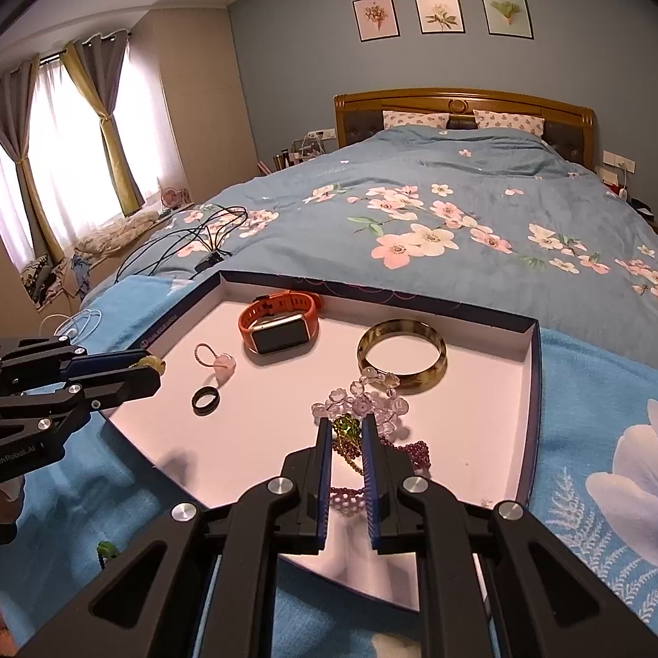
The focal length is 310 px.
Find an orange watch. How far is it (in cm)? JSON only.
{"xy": [265, 334], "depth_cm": 22.5}
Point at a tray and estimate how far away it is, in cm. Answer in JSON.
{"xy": [479, 419], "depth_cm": 17.1}
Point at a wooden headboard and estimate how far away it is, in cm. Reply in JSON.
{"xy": [566, 126], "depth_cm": 112.4}
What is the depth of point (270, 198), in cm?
96.9
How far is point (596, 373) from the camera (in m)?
0.170
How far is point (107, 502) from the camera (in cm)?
15.0
